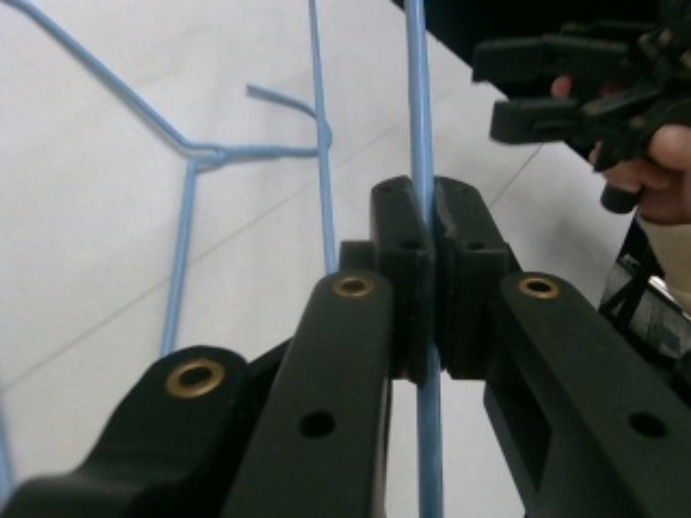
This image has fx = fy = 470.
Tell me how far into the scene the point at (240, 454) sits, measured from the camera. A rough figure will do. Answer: About 62 mm.
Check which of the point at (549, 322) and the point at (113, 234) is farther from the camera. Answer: The point at (113, 234).
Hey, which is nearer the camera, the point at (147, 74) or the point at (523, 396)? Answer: The point at (523, 396).
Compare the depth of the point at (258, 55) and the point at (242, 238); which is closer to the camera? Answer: The point at (242, 238).
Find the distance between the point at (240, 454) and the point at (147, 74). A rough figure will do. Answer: About 282 mm.
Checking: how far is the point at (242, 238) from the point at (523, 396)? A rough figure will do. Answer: About 195 mm.
